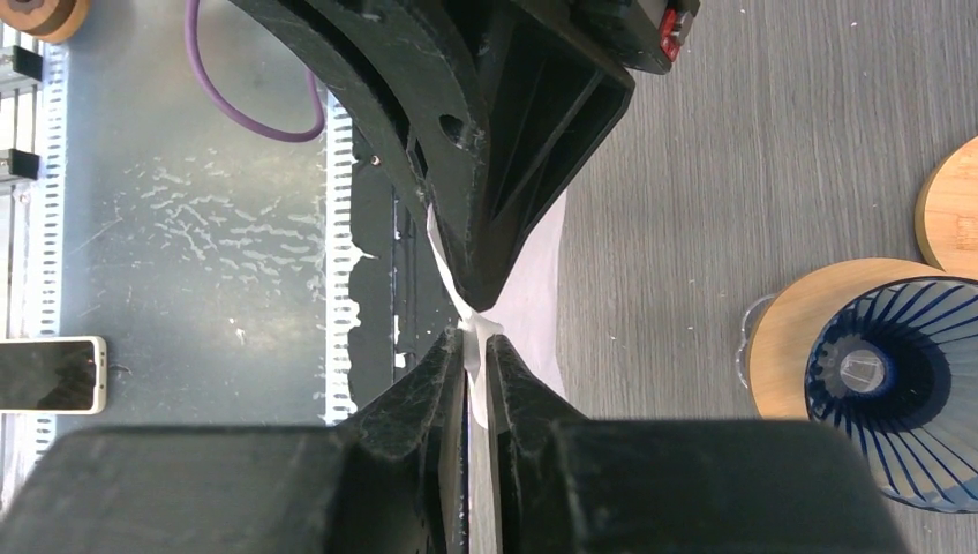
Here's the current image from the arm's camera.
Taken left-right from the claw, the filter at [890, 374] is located 22.2 centimetres to the right.
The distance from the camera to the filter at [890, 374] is 26.5 centimetres.
